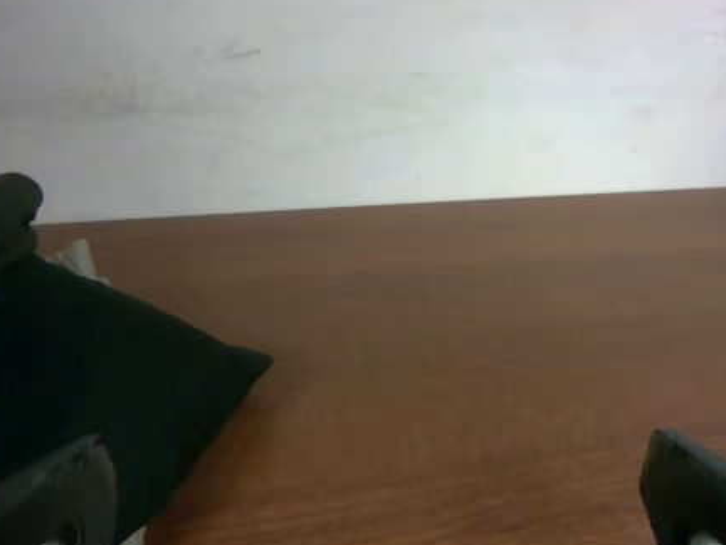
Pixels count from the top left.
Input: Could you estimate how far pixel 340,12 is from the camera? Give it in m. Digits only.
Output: 0.540
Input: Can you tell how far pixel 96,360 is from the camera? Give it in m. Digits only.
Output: 0.274
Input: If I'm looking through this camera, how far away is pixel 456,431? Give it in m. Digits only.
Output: 0.332
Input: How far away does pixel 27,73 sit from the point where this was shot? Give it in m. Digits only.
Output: 0.532
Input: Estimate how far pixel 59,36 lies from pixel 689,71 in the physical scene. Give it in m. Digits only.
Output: 0.668
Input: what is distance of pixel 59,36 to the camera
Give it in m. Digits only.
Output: 0.521
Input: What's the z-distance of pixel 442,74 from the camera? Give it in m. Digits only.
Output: 0.579
